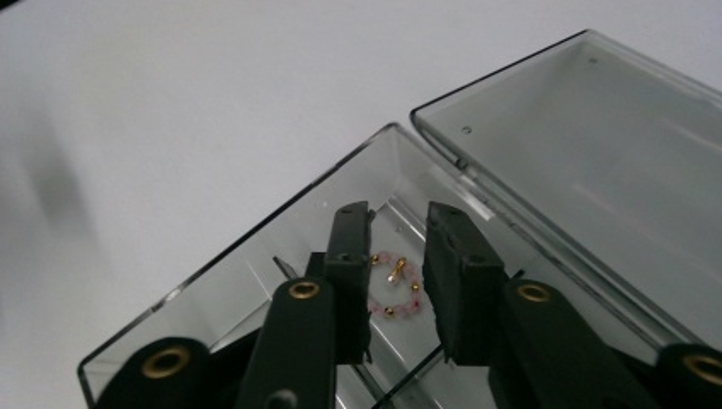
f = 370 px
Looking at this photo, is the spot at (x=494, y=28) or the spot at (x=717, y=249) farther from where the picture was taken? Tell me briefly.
It's the spot at (x=494, y=28).
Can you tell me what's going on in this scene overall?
A dark two-fingered gripper reaches over a clear plastic case with its lid open on a plain, pale surface. Between the fingers, inside the case, is a small ring of pink and gold beads. The case also has dividers inside it.
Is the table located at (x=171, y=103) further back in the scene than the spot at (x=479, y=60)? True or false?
True
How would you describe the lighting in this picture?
The lighting is rather dim and even, giving the pale surface a greyish look.
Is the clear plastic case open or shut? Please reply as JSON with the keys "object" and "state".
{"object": "clear plastic case", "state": "open"}
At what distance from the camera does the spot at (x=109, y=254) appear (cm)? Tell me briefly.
Close to 18.0 cm.
